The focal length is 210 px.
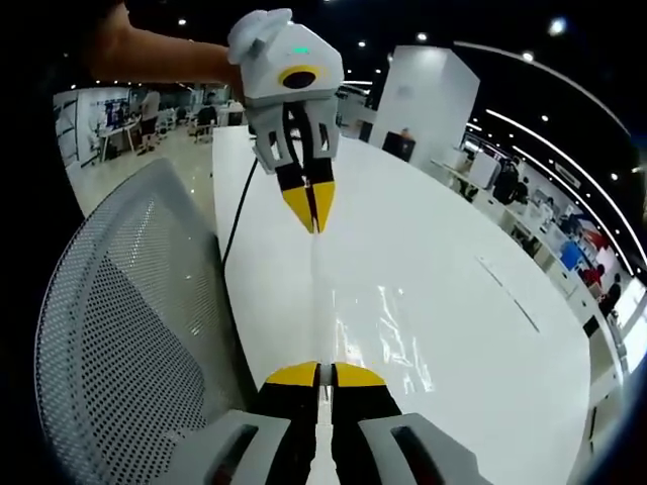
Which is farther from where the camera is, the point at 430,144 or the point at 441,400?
the point at 430,144

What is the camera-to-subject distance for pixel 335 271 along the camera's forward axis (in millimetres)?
328

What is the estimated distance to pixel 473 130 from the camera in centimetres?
339.9

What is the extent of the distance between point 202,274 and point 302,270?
14.6cm

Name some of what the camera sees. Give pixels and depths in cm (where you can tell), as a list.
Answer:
- bag (378, 329): 26.2 cm
- chair (111, 334)
- black cable (235, 227)

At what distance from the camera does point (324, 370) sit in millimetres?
102

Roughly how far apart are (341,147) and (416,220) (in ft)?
2.769

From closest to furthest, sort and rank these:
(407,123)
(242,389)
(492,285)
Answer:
(242,389) < (492,285) < (407,123)

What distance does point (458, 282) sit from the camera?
1.259ft

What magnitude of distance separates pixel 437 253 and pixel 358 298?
0.900 feet

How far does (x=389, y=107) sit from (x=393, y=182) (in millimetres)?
2152

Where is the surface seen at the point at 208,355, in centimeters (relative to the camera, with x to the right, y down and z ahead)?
(-12.1, 10.2, 18.5)

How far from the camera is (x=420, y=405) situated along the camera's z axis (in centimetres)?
18.5

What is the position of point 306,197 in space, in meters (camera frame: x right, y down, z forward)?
(-0.015, -0.055, 0.187)

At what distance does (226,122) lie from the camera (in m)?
3.491

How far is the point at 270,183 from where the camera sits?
1.730 ft

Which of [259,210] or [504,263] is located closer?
[259,210]

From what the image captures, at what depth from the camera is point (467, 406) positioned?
0.597 ft
